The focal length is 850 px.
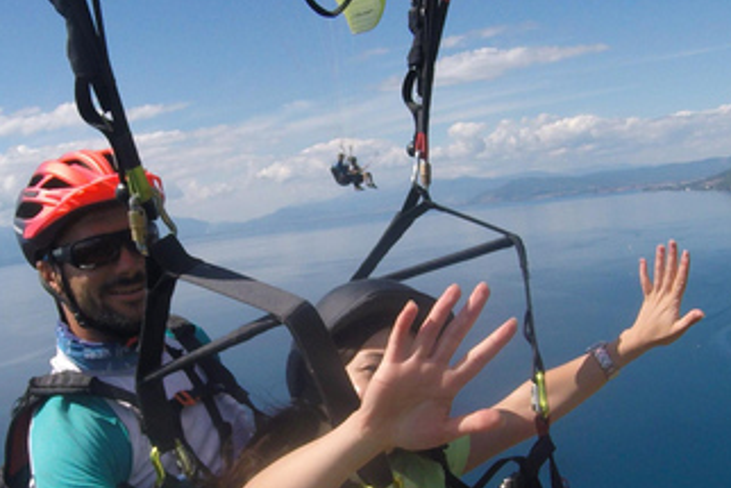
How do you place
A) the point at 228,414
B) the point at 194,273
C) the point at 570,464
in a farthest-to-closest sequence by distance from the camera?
the point at 570,464 > the point at 228,414 > the point at 194,273

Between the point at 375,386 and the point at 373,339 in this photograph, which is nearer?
the point at 375,386

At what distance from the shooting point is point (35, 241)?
2.47m

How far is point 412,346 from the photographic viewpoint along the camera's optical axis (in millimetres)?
1472

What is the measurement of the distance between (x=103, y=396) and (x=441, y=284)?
53.4 m

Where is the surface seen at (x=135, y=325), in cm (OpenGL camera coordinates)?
(-64, -24, -240)

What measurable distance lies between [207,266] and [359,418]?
2.21ft

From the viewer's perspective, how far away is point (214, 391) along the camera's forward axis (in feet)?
7.54

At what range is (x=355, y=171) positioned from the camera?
6.36 meters

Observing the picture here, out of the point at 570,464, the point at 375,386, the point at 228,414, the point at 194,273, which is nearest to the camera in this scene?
the point at 375,386

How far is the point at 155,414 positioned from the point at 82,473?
0.24 meters

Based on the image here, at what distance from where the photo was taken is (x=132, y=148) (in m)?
2.03

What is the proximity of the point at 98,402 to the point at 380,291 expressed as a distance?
0.77 meters

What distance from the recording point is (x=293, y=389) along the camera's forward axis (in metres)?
2.08

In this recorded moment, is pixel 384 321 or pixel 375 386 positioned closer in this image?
pixel 375 386

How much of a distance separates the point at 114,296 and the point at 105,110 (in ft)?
1.99

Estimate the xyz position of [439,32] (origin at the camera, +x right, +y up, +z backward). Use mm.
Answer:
(271, 743, -3138)

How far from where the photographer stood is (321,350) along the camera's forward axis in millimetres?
1675

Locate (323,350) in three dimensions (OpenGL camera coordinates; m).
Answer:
(-0.08, -0.22, -1.68)

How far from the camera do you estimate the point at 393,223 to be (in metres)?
2.78

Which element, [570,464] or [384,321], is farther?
[570,464]

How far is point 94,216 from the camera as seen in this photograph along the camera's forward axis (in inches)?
95.8

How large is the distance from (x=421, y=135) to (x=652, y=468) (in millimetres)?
38375
